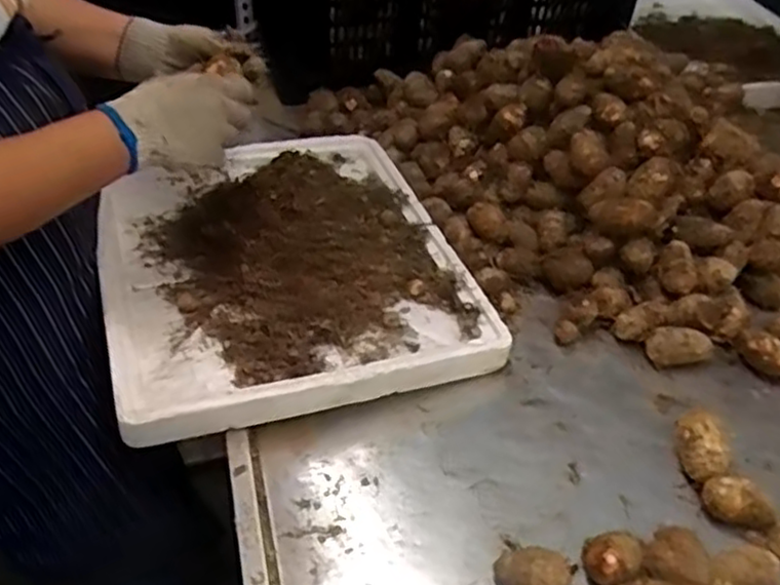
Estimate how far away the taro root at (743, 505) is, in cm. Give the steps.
Edge pixels: (700, 496), (775, 510)
True span ≈ 6.5 cm
Span in pixels = √((775 − 700)² + (510 − 496)²) = 76 px
Focal length ≈ 740 px
Depth = focal length × true span ÷ span in pixels = 740 × 6.5 ÷ 76 = 63.3 cm
